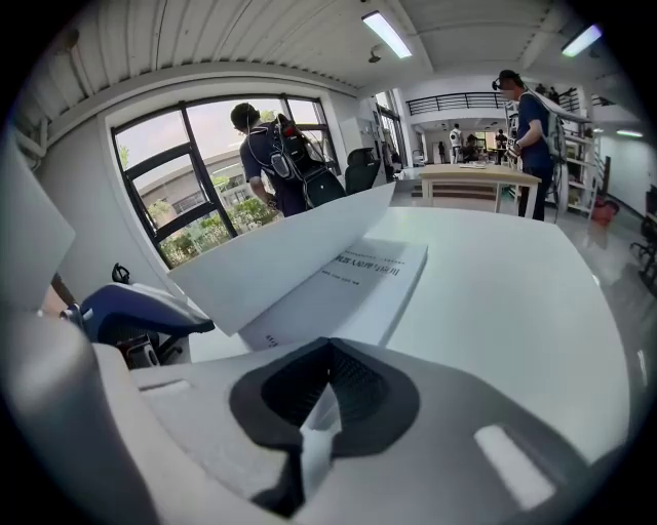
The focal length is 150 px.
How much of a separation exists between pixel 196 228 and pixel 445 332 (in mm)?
2428

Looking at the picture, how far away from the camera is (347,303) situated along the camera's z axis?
0.556 ft

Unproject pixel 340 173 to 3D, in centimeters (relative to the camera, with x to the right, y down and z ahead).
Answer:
(25.2, -201.4, 322.1)

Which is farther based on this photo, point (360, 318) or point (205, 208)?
point (205, 208)

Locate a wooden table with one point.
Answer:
(471, 180)

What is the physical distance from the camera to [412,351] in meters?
0.120

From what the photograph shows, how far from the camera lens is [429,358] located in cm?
10.9

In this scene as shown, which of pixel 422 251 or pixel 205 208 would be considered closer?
pixel 422 251

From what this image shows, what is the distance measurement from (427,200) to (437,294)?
1.379 m

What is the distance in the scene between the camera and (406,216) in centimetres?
36.8

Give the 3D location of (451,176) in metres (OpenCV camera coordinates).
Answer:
(0.933, -0.657, 0.913)

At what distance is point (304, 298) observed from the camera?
196mm

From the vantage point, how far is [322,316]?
0.163 m

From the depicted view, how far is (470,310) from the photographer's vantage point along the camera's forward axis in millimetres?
127

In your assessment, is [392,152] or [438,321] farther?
[392,152]

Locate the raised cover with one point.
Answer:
(276, 260)

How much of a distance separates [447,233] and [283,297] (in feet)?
1.038

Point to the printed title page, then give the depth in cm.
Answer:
(359, 283), 19.1 cm

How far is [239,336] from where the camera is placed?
176 mm

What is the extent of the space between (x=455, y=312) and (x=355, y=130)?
3.488 metres
